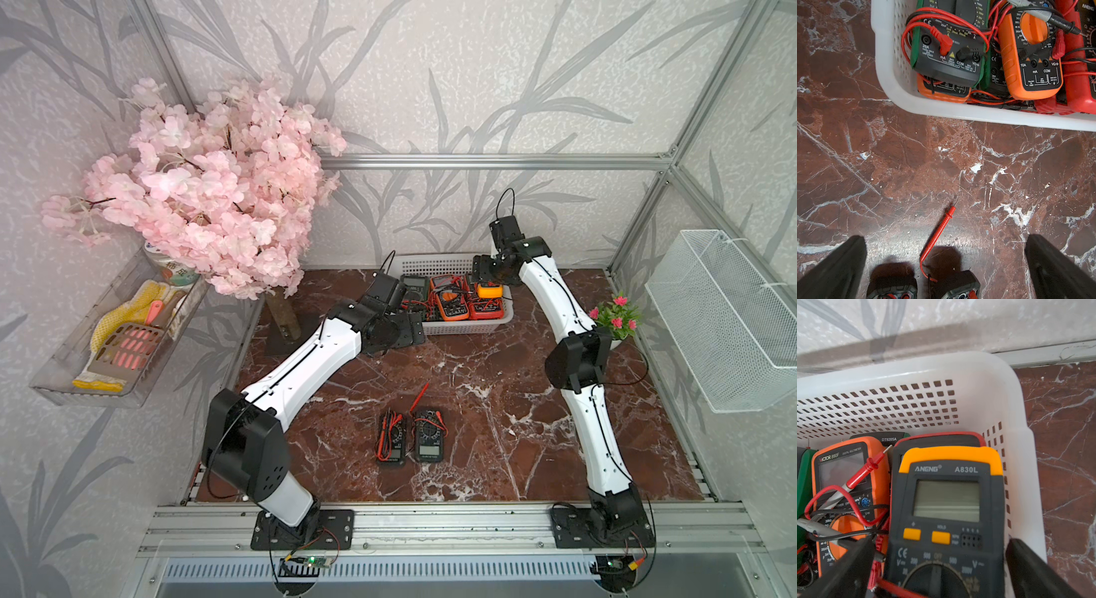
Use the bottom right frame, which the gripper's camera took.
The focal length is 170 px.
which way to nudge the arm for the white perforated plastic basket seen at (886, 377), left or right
left
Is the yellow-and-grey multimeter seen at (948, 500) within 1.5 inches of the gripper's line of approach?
yes
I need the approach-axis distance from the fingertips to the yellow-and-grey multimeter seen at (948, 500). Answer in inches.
0.6
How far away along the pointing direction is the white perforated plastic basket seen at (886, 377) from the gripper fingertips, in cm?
9.6
